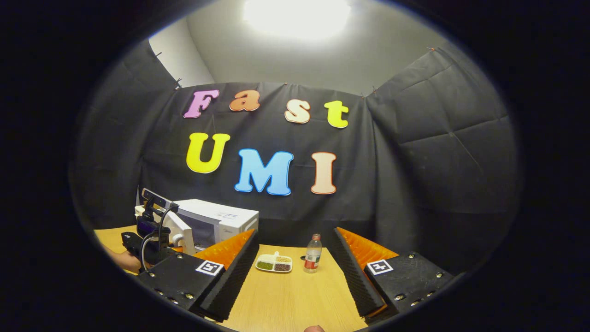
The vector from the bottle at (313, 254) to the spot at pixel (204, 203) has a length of 61.2 cm.
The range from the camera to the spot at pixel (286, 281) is 38.9 cm.
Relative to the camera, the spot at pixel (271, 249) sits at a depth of 66.8 cm.
